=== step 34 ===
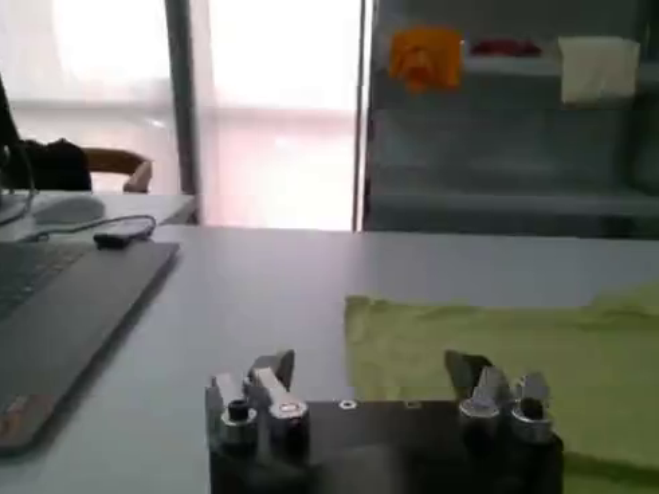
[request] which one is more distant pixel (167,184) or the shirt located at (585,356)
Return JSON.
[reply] {"answer": "pixel (167,184)"}
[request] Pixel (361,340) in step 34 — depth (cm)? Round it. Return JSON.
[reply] {"answer_cm": 40}
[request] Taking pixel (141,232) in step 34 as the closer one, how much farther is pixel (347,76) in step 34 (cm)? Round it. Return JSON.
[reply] {"answer_cm": 103}
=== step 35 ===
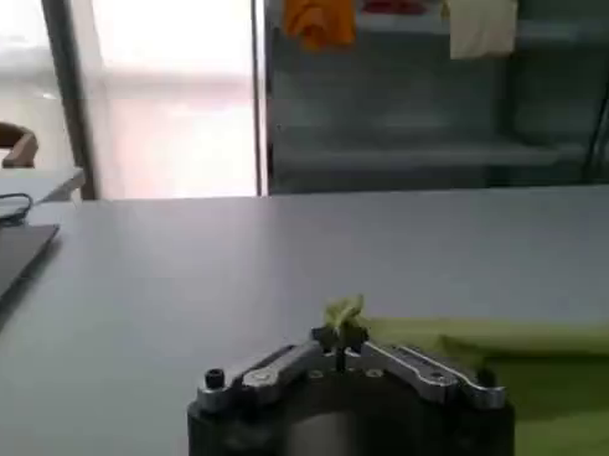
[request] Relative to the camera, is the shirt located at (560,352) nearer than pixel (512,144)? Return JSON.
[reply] {"answer": true}
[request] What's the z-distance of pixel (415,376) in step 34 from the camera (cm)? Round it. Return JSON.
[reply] {"answer_cm": 34}
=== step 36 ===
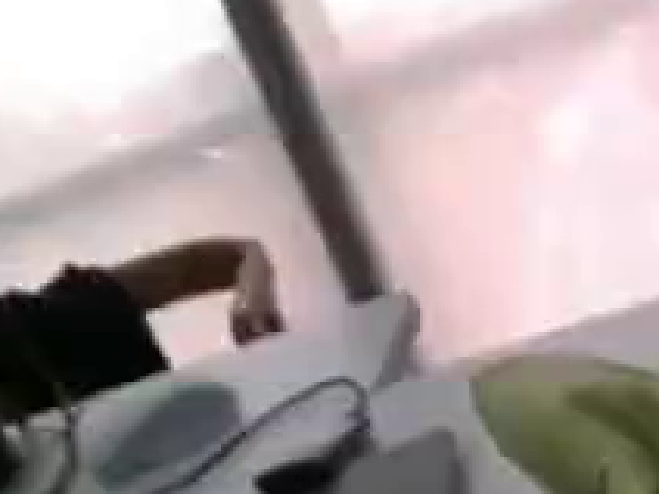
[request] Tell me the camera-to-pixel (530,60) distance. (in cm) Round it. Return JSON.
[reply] {"answer_cm": 169}
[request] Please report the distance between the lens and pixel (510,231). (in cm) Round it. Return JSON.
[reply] {"answer_cm": 180}
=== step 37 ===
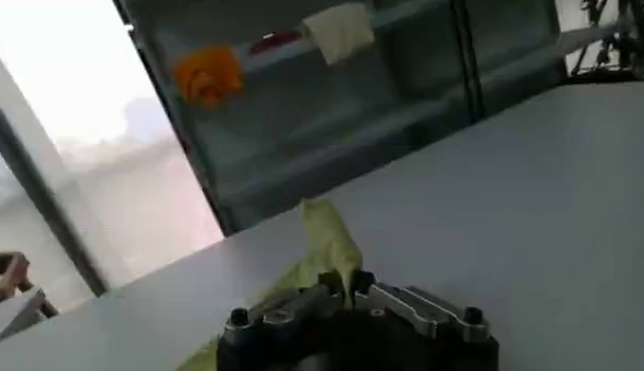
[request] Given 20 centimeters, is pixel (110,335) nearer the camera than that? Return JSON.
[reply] {"answer": false}
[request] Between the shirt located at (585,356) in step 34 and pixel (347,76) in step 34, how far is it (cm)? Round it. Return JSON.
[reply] {"answer_cm": 149}
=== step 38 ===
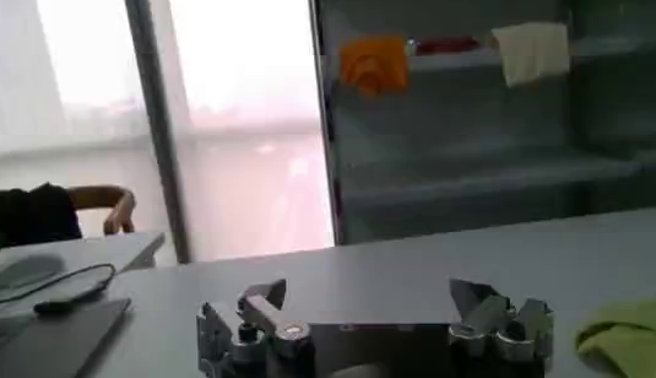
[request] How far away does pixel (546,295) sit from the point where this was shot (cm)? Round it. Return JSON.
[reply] {"answer_cm": 42}
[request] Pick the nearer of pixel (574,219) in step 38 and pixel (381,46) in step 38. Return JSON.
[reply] {"answer": "pixel (574,219) in step 38"}
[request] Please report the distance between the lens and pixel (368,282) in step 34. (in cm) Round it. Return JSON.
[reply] {"answer_cm": 52}
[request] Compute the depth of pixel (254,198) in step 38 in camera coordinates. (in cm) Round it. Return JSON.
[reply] {"answer_cm": 177}
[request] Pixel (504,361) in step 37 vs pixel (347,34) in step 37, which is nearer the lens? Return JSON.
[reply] {"answer": "pixel (504,361) in step 37"}
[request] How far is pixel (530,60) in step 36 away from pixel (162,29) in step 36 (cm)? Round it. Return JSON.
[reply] {"answer_cm": 63}
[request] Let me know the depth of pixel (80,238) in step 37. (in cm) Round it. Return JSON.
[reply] {"answer_cm": 159}
